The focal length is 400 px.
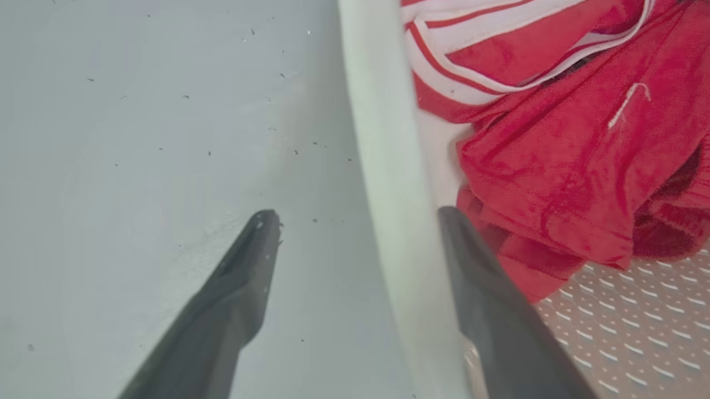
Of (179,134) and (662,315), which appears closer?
(662,315)

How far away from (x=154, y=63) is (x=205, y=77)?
1.19 inches

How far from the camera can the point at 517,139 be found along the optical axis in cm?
22.5

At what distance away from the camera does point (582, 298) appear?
0.713 feet

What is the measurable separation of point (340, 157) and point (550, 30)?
138 mm

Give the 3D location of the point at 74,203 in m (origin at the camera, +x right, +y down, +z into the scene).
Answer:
(-0.173, 0.003, 0.250)

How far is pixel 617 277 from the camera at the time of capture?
225 millimetres

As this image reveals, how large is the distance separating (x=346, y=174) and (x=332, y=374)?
14.4 centimetres

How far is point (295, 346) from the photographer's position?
0.915 ft

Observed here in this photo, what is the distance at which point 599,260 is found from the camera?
22.0 cm

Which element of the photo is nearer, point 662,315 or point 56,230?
point 662,315

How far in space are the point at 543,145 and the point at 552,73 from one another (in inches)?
1.58

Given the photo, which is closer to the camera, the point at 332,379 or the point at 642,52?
the point at 642,52

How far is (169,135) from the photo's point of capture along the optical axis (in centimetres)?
24.4

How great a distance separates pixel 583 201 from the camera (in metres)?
0.216

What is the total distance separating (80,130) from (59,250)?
0.079 meters

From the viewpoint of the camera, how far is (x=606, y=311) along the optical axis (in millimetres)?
206

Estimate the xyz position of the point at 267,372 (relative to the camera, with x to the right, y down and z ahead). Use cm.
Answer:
(-6.1, 12.1, 28.3)

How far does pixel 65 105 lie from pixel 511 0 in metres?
0.262

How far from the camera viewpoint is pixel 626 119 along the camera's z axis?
0.204m

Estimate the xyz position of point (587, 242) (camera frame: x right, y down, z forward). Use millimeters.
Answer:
(130, 24, 219)
